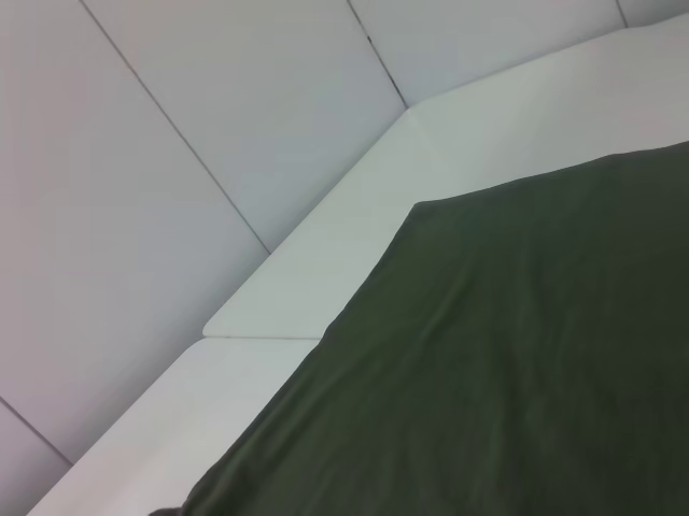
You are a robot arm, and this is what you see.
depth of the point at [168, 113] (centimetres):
88
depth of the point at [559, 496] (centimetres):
36
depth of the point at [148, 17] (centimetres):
86
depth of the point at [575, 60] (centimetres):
88
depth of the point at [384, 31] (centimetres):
105
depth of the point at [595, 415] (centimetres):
39
